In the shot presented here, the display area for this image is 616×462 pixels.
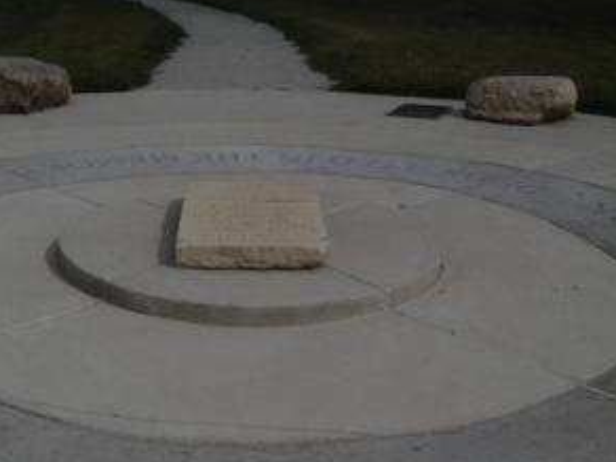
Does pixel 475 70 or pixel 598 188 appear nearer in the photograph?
pixel 598 188

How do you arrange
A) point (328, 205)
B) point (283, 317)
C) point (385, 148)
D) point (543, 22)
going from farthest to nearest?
point (543, 22) → point (385, 148) → point (328, 205) → point (283, 317)

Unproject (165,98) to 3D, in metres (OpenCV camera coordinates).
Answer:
(-1.74, -1.63, 11.37)

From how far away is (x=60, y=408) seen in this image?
376 cm

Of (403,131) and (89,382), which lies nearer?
(89,382)

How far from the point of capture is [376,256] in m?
5.45

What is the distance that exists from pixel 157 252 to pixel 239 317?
96 centimetres

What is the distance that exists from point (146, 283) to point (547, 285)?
2.25m

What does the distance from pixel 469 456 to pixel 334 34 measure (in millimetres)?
15012

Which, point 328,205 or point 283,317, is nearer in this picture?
point 283,317

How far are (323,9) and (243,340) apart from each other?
20.8 meters

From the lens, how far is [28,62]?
10.4 meters

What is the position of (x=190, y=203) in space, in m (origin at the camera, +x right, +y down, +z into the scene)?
(-0.72, -0.17, 5.75)

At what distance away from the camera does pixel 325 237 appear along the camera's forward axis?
5.30 metres

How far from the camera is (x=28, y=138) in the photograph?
8.90 meters

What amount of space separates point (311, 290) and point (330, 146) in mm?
4053

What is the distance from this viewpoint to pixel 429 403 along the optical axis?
3953mm

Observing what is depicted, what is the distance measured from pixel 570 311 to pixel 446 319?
27.5 inches

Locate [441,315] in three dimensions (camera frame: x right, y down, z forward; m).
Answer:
(0.69, 0.44, 4.91)

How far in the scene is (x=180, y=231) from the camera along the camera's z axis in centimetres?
530

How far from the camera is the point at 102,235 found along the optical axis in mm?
5644

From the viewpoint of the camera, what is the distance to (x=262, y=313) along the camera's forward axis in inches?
184

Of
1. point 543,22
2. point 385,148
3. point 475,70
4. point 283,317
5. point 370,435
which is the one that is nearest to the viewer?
point 370,435
